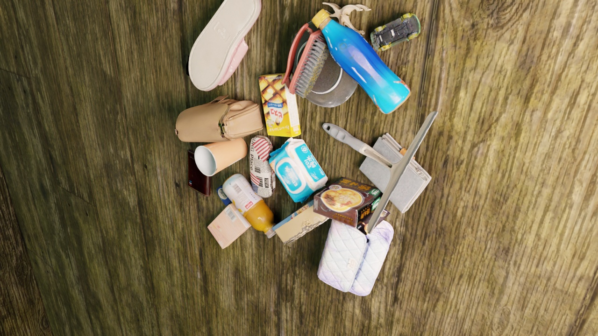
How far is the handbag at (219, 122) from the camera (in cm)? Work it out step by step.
Edges: (174, 130), (261, 113)
Real span ≈ 21.2 cm
Apparent span = √((261 − 174)² + (130 − 113)²) = 89 px
Focal length ≈ 430 px
Depth = focal length × real span ÷ apparent span = 430 × 21.2 ÷ 89 = 102.4 cm
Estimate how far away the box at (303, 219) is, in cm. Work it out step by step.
Edges: (283, 242), (323, 215)
Real span ≈ 11.3 cm
Apparent span = √((323 − 283)² + (242 − 215)²) = 48 px
Depth = focal length × real span ÷ apparent span = 430 × 11.3 ÷ 48 = 101.2 cm
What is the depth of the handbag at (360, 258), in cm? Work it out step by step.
Edges: (383, 220), (362, 296)
Real span ≈ 17.4 cm
Apparent span = √((383 − 362)² + (296 − 220)²) = 79 px
Depth = focal length × real span ÷ apparent span = 430 × 17.4 ÷ 79 = 94.7 cm
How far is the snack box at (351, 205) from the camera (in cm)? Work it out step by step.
Edges: (315, 194), (370, 218)
Real span ≈ 12.4 cm
Apparent span = √((370 − 315)² + (218 − 194)²) = 60 px
Depth = focal length × real span ÷ apparent span = 430 × 12.4 ÷ 60 = 88.9 cm
